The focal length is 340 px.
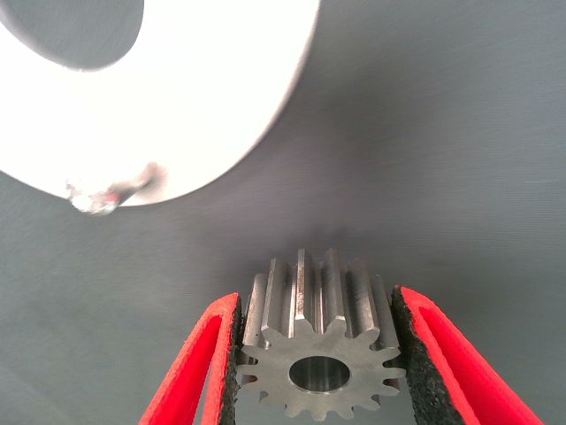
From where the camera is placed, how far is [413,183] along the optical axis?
110mm

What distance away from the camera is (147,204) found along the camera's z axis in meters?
0.125

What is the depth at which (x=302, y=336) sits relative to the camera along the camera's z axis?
0.251ft

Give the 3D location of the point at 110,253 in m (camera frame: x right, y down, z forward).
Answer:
(-0.071, 0.014, 0.137)

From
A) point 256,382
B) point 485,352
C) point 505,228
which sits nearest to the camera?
point 256,382

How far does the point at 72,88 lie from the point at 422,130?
0.343 ft

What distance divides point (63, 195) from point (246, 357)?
0.087 meters

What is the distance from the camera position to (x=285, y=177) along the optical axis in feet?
0.374

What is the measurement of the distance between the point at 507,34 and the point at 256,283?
0.305ft

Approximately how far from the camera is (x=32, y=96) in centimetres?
10.2

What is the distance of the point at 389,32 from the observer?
0.296ft

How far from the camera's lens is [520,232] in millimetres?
114

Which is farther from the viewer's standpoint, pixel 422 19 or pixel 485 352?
pixel 485 352

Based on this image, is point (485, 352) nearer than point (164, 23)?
No

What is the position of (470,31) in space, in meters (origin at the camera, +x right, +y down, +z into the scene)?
(0.048, -0.049, 0.088)

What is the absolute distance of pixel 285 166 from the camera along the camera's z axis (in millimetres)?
112

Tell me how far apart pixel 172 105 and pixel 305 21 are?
0.145 feet
